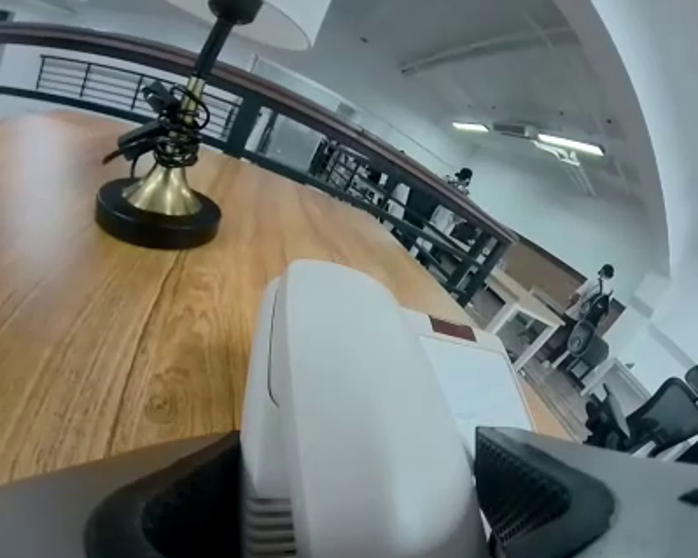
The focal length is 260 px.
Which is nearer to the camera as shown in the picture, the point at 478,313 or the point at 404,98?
the point at 478,313

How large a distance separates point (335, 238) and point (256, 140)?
6.003 metres

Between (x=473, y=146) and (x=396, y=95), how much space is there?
2.298m

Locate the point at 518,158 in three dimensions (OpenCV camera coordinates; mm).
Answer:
(3759, -2806, 5076)

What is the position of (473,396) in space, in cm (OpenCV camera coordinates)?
(6.7, 6.3, 12.5)

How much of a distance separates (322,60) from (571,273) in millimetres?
6474

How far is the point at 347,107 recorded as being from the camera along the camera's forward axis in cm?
578.2

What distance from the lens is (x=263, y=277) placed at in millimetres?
252

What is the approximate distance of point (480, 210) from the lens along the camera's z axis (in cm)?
110.8

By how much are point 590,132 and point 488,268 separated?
4.097m

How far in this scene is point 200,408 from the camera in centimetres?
11.8

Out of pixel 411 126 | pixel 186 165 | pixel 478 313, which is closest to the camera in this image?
pixel 186 165

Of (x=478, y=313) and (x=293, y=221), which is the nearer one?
(x=293, y=221)

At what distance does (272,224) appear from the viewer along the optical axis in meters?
0.379

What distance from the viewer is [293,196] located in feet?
1.914

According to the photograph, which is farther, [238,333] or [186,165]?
[186,165]

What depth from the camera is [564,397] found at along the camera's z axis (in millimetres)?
2387

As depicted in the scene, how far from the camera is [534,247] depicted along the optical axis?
447.9 centimetres

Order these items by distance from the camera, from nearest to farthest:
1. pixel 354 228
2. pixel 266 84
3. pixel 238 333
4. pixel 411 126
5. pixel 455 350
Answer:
pixel 455 350, pixel 238 333, pixel 354 228, pixel 266 84, pixel 411 126

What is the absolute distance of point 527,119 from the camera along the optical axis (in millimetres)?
3914

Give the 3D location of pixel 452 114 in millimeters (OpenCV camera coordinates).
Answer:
(2448, -4076, 5698)

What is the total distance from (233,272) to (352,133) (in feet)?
2.521

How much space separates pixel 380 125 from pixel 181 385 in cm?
697.8
